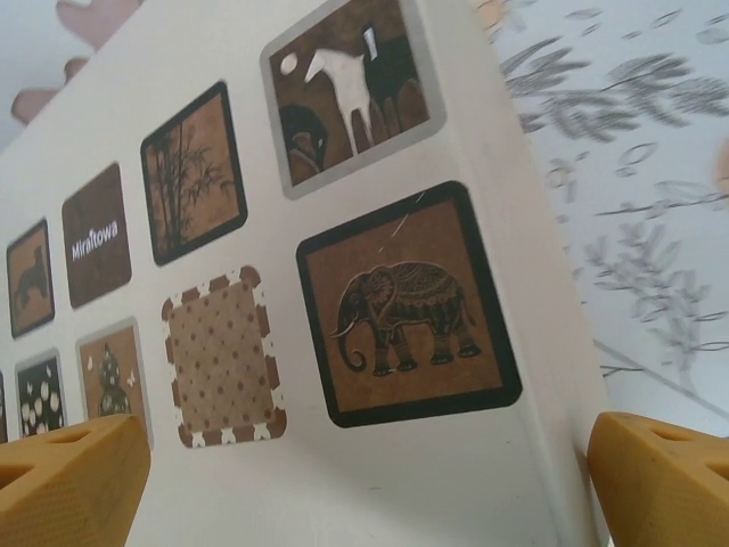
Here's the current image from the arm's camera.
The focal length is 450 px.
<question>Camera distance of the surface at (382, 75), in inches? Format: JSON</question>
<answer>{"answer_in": 3.8}</answer>
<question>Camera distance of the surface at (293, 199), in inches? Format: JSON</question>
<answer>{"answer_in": 4.2}</answer>
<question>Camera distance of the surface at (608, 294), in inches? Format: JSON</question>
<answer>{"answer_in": 5.5}</answer>
